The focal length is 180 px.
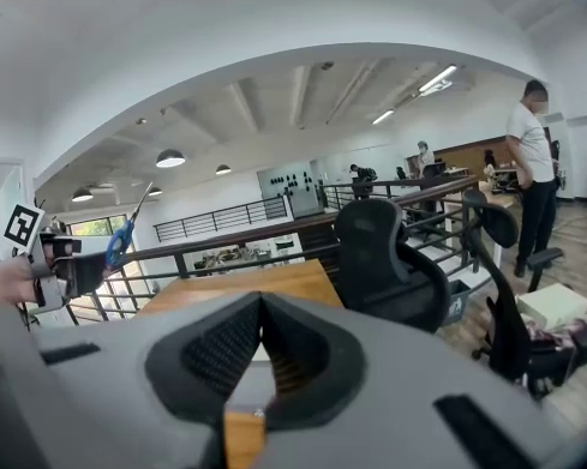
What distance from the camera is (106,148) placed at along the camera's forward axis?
2811 mm

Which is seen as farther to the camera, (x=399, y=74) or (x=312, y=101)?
(x=312, y=101)

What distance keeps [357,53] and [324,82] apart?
3383mm

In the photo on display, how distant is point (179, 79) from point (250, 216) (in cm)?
573.8

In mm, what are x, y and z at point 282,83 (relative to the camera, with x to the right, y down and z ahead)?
(-142, -3584, 3428)

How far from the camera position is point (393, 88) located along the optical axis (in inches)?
155.98

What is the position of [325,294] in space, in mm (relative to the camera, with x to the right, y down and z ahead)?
(143, 262, 792)

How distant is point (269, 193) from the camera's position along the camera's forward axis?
21.463ft

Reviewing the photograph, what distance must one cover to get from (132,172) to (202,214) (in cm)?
290.7

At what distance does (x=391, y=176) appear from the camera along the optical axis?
6.209 meters

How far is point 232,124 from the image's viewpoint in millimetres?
4750

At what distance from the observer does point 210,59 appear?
0.821 m

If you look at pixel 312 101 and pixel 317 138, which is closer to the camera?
pixel 312 101

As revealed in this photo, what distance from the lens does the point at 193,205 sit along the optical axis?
607.3cm

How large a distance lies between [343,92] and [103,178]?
737.0 cm

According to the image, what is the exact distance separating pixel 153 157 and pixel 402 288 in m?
6.958

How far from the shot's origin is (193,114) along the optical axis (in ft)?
11.407

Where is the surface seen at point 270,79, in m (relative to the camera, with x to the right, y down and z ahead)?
(-0.407, -3.489, 3.188)

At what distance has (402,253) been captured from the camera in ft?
1.530

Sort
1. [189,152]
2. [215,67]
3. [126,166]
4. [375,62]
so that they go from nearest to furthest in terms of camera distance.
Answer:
[215,67], [375,62], [126,166], [189,152]

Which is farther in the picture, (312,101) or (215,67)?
(312,101)

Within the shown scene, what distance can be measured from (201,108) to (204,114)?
33.1cm

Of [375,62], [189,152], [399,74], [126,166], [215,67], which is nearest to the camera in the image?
[215,67]
